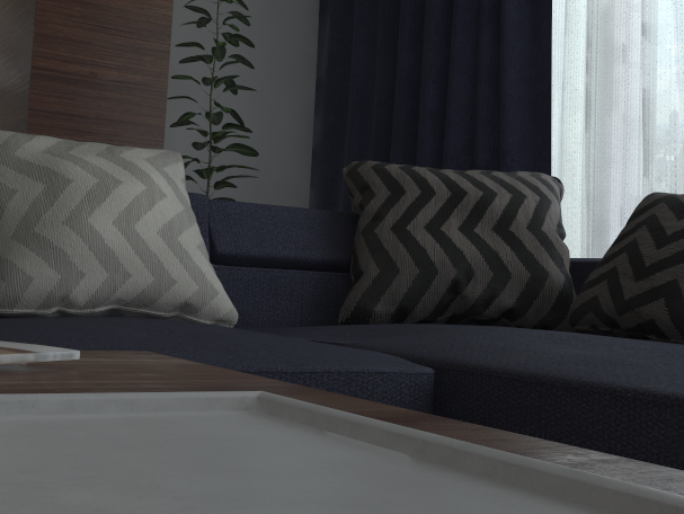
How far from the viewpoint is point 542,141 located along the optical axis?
3477 millimetres

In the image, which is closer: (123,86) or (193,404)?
(193,404)

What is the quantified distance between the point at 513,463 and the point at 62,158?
1.80 m

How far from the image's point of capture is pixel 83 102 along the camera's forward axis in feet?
10.3

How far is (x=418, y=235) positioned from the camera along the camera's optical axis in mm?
2400

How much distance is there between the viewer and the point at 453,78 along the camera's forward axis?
3826mm

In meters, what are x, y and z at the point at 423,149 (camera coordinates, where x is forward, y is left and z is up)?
(3.96, -0.32, 0.43)

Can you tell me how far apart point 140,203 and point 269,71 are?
2.80 metres

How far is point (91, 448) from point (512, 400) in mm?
1146

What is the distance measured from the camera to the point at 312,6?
4797 millimetres

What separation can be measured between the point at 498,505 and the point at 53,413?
0.21m

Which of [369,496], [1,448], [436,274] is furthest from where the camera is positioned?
[436,274]

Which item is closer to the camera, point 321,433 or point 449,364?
point 321,433

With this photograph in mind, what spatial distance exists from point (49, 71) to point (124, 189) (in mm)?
1285

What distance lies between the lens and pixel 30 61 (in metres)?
3.05

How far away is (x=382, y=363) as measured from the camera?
152 cm

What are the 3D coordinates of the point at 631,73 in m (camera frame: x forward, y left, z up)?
(3.21, -0.94, 0.60)

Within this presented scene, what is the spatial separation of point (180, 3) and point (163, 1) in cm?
119

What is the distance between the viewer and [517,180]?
255 cm

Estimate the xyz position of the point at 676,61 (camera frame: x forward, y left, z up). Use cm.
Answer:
(305, -103, 60)

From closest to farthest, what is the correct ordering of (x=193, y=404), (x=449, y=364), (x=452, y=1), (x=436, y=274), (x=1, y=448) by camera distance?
(x=1, y=448)
(x=193, y=404)
(x=449, y=364)
(x=436, y=274)
(x=452, y=1)

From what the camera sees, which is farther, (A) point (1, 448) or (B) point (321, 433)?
(B) point (321, 433)

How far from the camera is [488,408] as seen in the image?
1.48 meters
